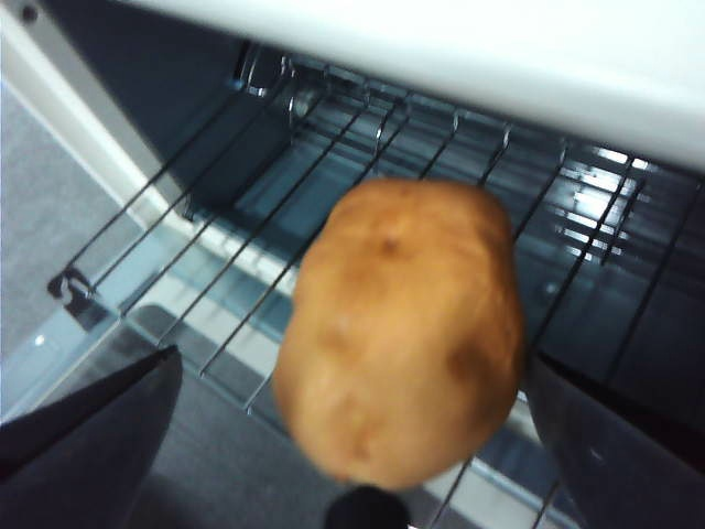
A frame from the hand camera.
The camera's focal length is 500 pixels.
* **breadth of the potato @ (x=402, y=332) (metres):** 0.059
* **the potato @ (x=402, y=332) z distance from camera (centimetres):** 11.2
